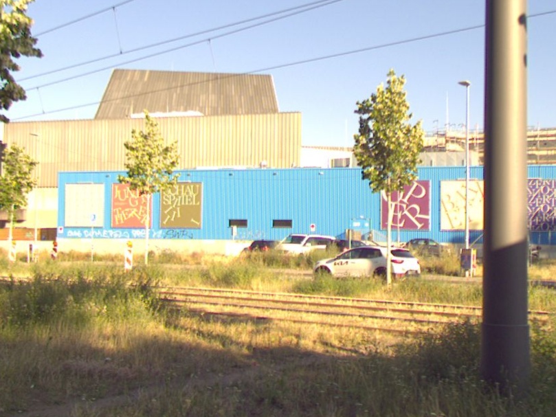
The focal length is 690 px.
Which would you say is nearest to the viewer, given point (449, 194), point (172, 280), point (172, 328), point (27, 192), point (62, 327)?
point (62, 327)

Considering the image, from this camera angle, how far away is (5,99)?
9.98 meters

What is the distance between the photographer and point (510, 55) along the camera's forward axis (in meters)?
5.26

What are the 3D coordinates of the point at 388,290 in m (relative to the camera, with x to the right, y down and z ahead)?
(3.10, 2.22, 19.16)

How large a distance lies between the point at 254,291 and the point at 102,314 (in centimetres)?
892

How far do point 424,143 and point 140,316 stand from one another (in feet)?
39.4

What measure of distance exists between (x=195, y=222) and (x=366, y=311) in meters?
53.8

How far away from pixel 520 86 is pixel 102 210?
66692 mm

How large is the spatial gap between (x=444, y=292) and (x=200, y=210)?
51.0 meters

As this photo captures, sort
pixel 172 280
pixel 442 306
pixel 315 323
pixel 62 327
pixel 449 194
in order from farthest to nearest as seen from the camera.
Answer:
pixel 449 194, pixel 172 280, pixel 442 306, pixel 315 323, pixel 62 327

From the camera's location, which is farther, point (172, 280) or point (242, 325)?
point (172, 280)

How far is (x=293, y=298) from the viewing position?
675 inches

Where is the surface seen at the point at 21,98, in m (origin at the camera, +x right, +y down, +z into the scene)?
(-3.74, -1.55, 10.01)

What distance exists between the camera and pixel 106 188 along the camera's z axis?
69.2 meters

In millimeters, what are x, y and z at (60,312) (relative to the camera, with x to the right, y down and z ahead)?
(-3256, 1516, 10240)

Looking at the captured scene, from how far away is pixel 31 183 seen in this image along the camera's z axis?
105 feet

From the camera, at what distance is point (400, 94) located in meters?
19.1

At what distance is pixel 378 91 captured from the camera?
1918 cm

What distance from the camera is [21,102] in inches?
392

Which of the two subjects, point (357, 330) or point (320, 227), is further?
point (320, 227)

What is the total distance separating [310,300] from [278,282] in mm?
4007

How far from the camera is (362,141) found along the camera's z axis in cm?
1954
